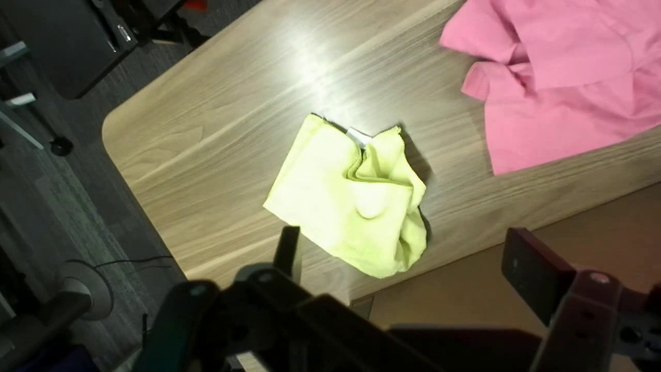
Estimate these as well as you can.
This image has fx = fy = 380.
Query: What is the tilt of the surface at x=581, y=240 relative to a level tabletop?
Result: 89°
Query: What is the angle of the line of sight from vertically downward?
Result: 24°
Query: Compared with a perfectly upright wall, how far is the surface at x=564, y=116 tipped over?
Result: 84°
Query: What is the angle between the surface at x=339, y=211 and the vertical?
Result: 85°
